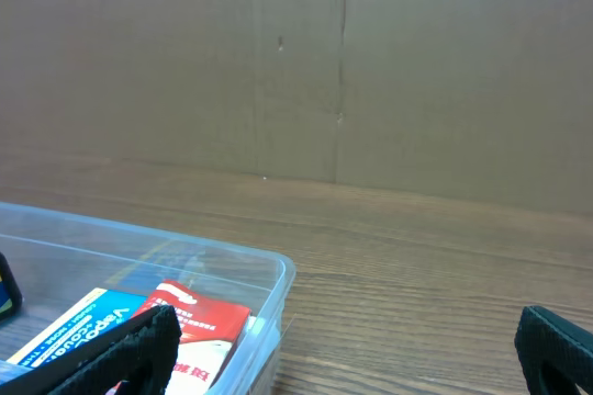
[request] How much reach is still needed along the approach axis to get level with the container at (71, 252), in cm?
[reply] 19.7 centimetres
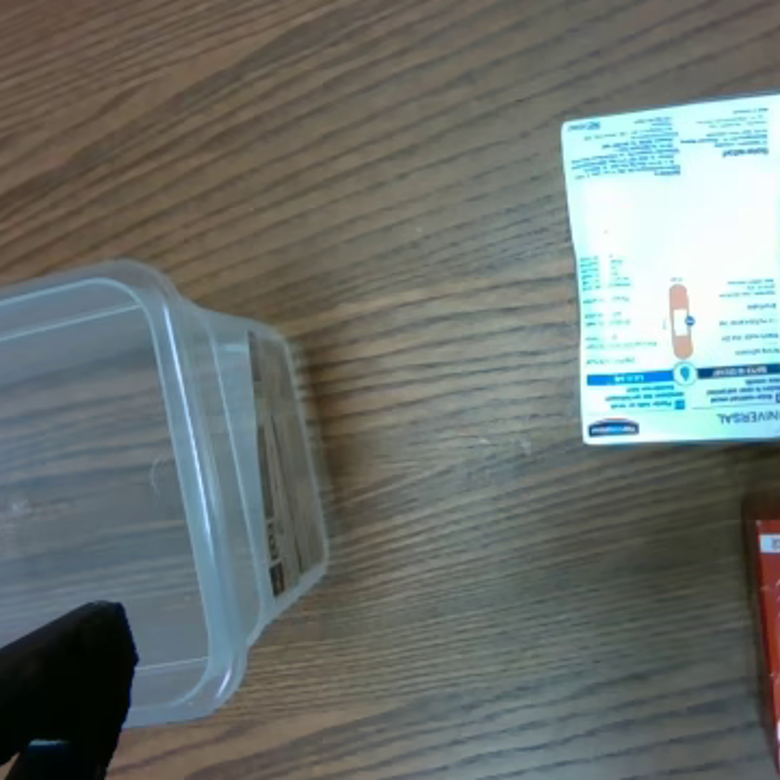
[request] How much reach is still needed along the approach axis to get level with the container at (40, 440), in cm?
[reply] 21.2 centimetres
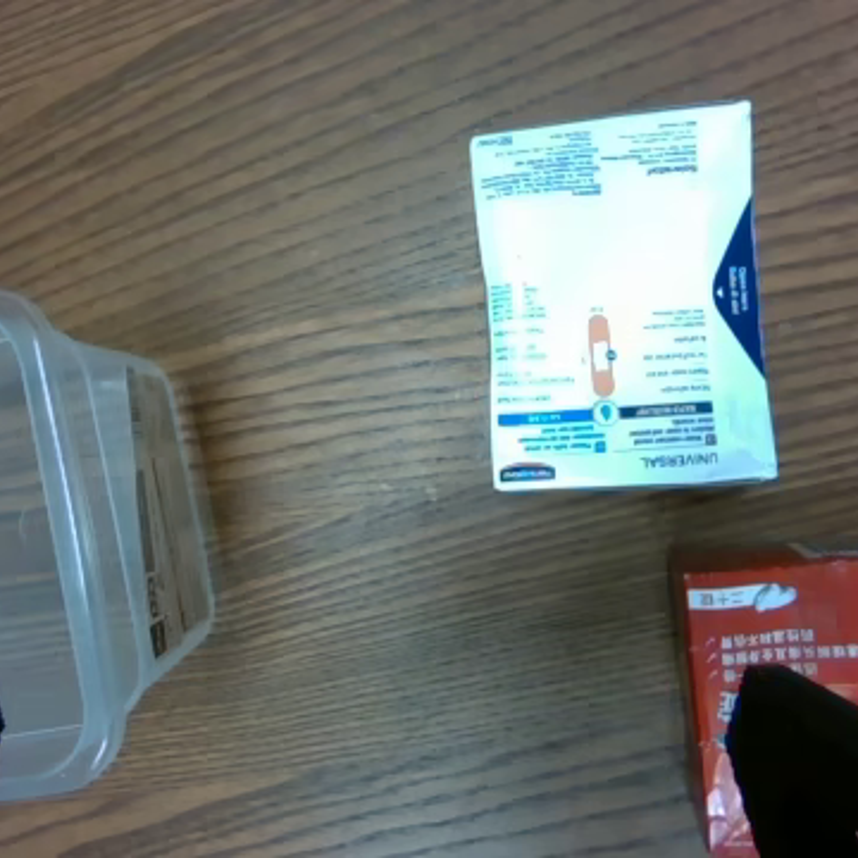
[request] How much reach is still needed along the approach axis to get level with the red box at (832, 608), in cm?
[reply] 10.8 centimetres
